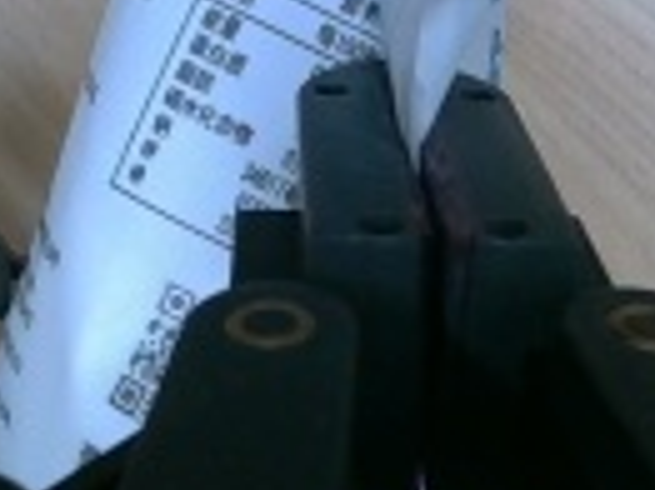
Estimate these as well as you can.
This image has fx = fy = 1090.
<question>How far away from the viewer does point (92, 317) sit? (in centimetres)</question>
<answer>Around 12.9 cm.</answer>
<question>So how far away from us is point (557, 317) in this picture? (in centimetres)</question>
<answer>8.1 cm from the camera.</answer>
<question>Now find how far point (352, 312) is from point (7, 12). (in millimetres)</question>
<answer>It's about 205 mm.</answer>
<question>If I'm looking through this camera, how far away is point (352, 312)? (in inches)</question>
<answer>I'd estimate 3.0 in.</answer>
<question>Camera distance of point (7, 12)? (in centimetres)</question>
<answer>I'd say 25.6 cm.</answer>
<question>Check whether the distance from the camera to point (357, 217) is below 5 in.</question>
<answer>yes</answer>
